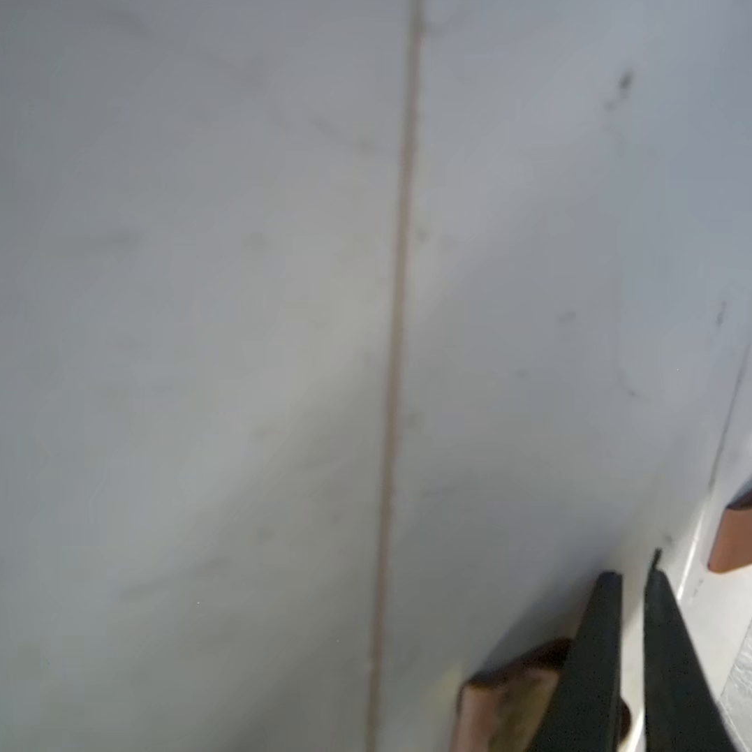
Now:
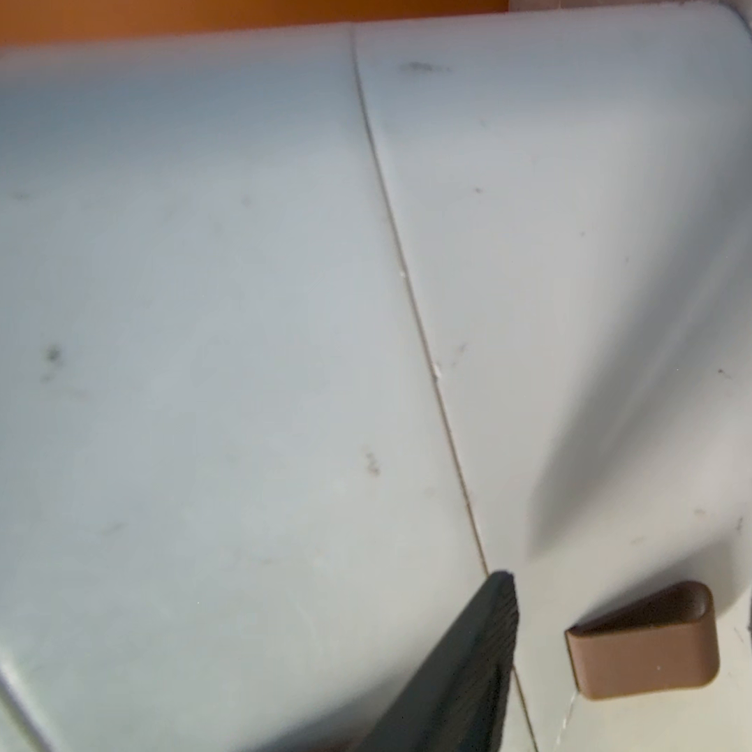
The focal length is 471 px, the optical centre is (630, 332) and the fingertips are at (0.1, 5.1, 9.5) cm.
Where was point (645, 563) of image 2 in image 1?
out of view
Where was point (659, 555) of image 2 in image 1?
out of view
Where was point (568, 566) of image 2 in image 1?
[747, 447]
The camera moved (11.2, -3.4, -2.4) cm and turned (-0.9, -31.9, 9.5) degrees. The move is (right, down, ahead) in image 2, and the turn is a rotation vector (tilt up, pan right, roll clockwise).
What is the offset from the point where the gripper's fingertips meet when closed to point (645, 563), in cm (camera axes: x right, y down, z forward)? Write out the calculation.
In image 1: out of view, so can't triangulate
Estimated depth ≈ 11.7 cm
Right of the camera ≈ 0.4 cm
Down from the camera ≈ 5.4 cm
Offset = (right, down, depth) - fingertips = (0.4, 5.4, 11.7) - (0.1, 5.1, 9.5) = (0.3, 0.3, 2.2) cm
Would closing now pinch that exact spot? no
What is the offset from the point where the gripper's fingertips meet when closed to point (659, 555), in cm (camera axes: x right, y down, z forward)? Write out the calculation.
In image 1: out of view, so can't triangulate
Estimated depth ≈ 11.8 cm
Right of the camera ≈ 0.7 cm
Down from the camera ≈ 5.2 cm
Offset = (right, down, depth) - fingertips = (0.7, 5.2, 11.8) - (0.1, 5.1, 9.5) = (0.6, 0.1, 2.3) cm
Would closing now pinch that exact spot? no
